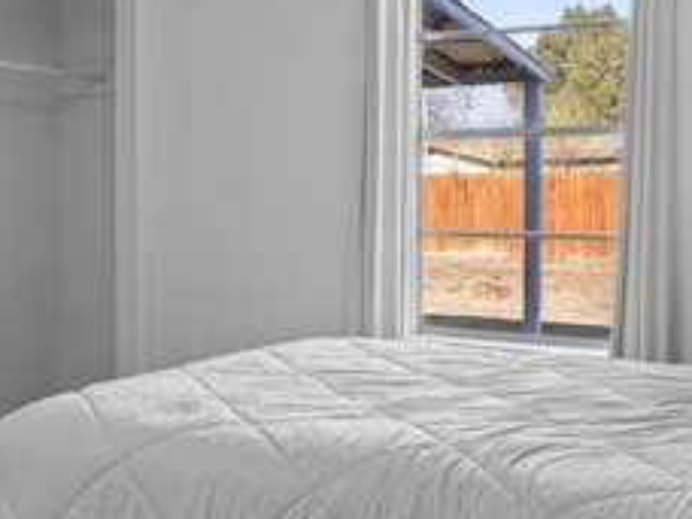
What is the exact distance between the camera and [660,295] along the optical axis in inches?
143

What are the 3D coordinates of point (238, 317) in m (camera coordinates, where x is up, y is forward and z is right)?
(-0.24, 4.52, -0.47)

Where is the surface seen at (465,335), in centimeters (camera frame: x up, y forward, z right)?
(-29, 422, 46)

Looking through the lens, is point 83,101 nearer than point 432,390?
No

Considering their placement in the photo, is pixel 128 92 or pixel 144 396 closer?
pixel 144 396

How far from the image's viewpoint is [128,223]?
4385 millimetres

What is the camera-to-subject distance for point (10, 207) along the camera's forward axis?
471 cm

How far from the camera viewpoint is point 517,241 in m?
4.12

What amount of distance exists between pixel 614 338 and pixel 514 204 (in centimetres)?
70

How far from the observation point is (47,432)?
224cm

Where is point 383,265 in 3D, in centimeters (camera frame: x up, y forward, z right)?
(-2, 415, 14)

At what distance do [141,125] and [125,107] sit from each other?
10 cm

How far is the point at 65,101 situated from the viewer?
4906mm

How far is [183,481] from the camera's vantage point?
2060 millimetres

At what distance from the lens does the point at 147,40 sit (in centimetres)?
434

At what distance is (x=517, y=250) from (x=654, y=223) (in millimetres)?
615

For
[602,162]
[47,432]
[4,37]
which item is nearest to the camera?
[47,432]

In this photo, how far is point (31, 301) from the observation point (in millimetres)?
4868

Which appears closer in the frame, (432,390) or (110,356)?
(432,390)

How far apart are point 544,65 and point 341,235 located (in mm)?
1038

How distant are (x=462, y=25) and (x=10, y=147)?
2105 millimetres

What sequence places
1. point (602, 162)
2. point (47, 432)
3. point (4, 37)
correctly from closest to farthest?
point (47, 432), point (602, 162), point (4, 37)

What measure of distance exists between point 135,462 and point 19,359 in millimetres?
2910
